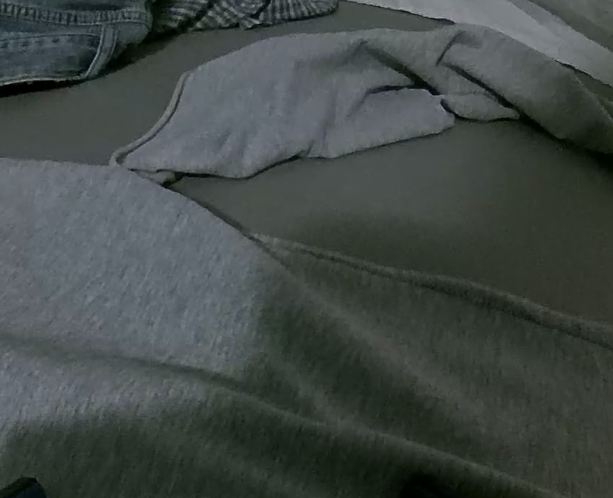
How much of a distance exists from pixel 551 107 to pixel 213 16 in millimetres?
317

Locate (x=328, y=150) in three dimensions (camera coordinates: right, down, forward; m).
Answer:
(0.013, -0.053, 0.288)

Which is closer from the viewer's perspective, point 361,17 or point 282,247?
point 282,247

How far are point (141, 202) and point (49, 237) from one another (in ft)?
0.140

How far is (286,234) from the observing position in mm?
233

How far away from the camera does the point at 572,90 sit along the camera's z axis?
0.316 m

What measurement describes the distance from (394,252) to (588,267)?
9.9 centimetres

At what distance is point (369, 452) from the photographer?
0.463 ft

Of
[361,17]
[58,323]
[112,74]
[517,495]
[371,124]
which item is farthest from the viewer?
[361,17]

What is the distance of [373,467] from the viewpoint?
0.456ft

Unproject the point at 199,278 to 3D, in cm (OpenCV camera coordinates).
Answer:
(-3.9, 1.0, 19.5)

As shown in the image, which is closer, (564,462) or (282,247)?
(564,462)

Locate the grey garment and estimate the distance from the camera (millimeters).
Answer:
(52, 293), 189 millimeters

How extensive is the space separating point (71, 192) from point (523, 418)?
210 mm

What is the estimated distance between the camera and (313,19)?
0.544 m

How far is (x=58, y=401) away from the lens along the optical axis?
0.145m

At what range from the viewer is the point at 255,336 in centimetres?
17.5

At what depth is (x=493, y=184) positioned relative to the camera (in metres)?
0.284
